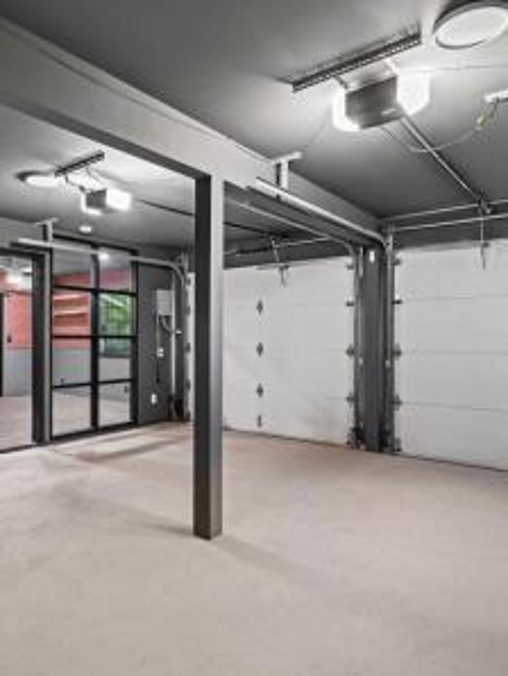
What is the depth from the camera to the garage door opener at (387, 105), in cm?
233.9
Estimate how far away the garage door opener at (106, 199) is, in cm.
370.6
